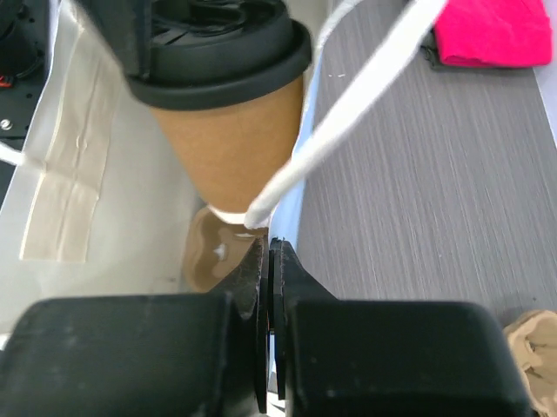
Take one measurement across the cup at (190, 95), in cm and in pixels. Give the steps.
Real span ~ 7.8 cm
Endpoints: (130, 85), (300, 115)
Apparent span = sqrt((300 - 130)**2 + (115 - 85)**2) = 173 px
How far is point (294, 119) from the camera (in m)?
0.168
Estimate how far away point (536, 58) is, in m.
0.535
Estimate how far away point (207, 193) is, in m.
0.192
